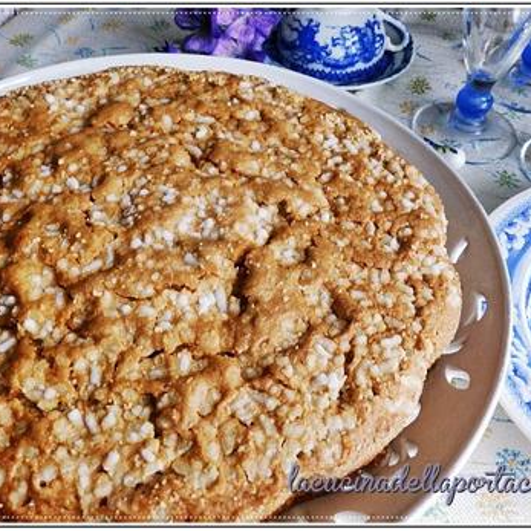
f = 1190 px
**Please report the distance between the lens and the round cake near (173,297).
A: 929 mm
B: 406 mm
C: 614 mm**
C

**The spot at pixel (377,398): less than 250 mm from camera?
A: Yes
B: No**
B

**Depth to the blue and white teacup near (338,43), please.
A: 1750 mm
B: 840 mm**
B

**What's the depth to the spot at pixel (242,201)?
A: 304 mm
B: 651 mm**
B

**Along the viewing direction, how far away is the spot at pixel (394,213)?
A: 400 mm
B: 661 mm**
B

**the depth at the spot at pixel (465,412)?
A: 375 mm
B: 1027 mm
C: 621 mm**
C

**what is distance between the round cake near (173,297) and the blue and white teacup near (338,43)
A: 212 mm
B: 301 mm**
B

